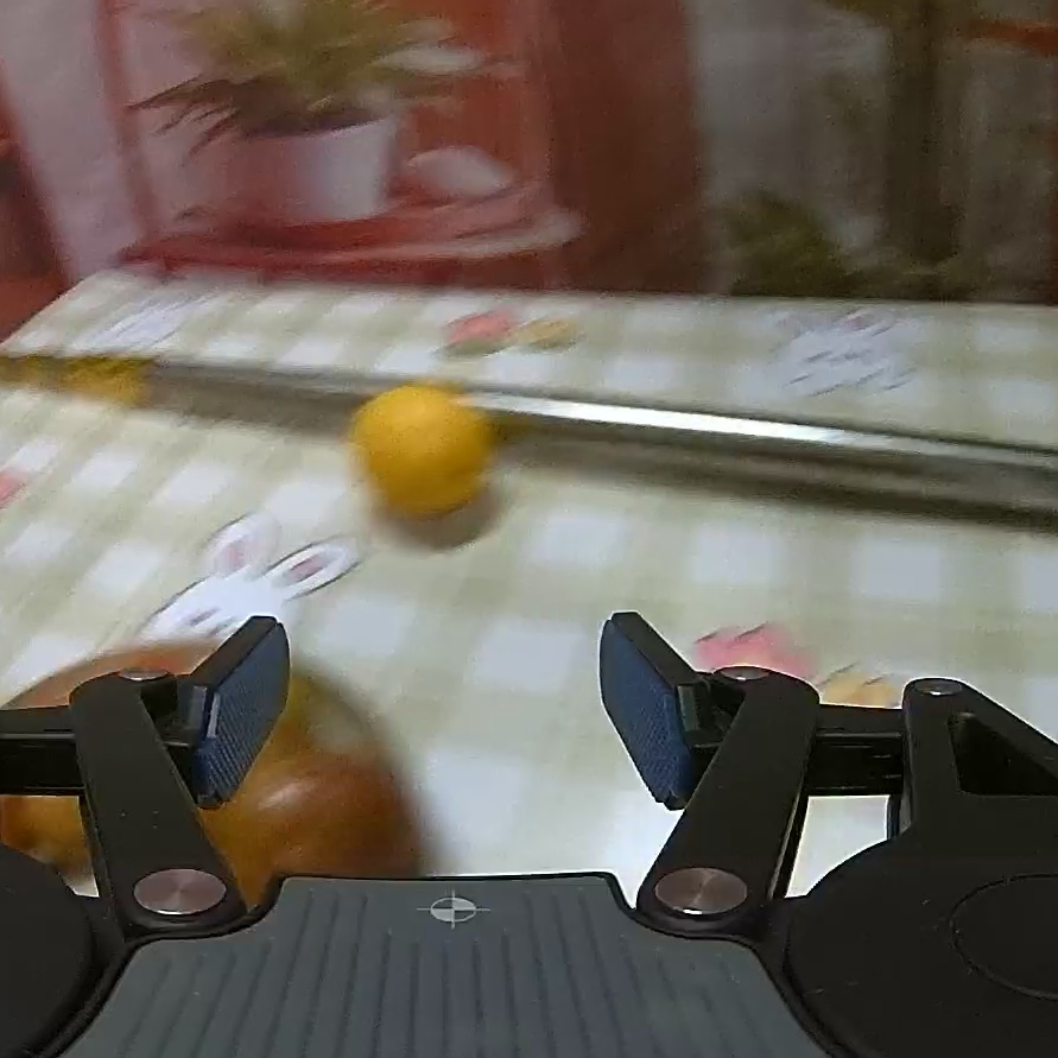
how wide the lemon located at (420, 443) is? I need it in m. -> ~0.054 m.
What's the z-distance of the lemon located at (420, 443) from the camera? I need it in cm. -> ~35.5 cm.
